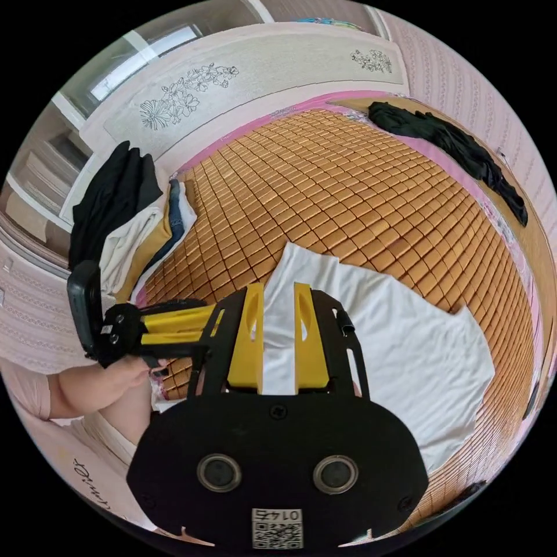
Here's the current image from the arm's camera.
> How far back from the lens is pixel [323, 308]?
90 millimetres
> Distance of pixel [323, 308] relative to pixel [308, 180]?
291 millimetres
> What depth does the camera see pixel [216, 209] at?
321 millimetres
